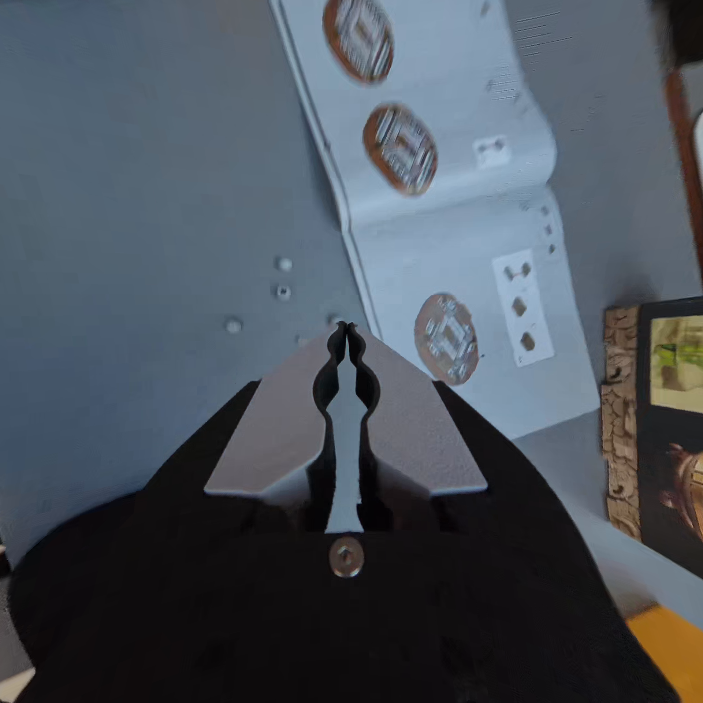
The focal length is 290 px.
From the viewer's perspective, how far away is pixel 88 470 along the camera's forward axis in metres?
0.198

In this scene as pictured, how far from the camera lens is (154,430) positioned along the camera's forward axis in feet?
0.668

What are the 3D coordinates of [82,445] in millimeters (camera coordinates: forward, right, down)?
(197, -180, 62)

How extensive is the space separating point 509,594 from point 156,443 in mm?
226

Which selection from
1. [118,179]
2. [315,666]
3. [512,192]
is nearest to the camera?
[315,666]

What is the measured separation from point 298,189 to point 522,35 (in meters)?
0.223

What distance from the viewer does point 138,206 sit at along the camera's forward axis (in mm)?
199

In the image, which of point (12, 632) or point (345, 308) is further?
point (12, 632)

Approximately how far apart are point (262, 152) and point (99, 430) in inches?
8.73

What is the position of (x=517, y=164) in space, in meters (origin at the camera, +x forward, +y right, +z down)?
(0.222, 0.125, -0.141)

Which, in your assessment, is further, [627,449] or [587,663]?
[627,449]

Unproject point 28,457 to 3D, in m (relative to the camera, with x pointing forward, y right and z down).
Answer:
(0.192, -0.211, 0.069)

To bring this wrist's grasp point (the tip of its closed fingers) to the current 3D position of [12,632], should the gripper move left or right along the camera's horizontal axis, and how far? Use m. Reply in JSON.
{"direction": "left", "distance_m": 0.279}

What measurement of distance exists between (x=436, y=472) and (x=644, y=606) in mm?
382

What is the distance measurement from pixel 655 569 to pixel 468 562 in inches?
14.91

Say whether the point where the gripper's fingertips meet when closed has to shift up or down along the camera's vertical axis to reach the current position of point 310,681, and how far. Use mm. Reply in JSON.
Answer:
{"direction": "down", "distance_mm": 56}

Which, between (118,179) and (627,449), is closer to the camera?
(118,179)

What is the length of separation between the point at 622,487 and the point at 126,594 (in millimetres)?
335

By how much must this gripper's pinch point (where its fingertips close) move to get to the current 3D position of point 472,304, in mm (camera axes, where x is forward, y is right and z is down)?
(81, 98, -24)

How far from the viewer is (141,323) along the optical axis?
0.201 meters

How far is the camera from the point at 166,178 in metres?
0.201

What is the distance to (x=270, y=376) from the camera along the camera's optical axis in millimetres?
99

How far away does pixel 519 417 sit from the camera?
9.59 inches

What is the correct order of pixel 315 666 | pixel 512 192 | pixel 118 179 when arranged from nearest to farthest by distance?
pixel 315 666, pixel 118 179, pixel 512 192

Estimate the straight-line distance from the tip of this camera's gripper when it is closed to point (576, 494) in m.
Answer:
0.259

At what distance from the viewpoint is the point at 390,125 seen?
0.214m

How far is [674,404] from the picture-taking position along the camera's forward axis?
206 mm
